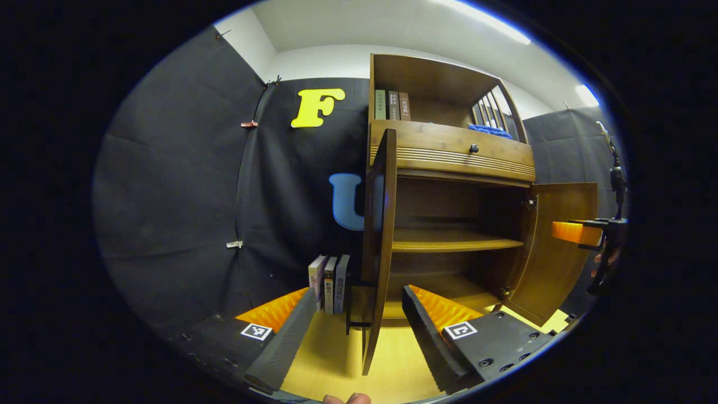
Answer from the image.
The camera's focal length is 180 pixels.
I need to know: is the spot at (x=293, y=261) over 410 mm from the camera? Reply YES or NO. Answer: YES.
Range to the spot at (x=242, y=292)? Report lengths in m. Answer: 0.716 m.
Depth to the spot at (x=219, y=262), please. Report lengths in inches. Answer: 23.6 in.
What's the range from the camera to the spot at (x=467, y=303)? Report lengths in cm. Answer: 47.7 cm.
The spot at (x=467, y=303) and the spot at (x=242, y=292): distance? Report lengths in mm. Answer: 1069 mm.
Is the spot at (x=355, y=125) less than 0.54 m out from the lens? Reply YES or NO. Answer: NO.
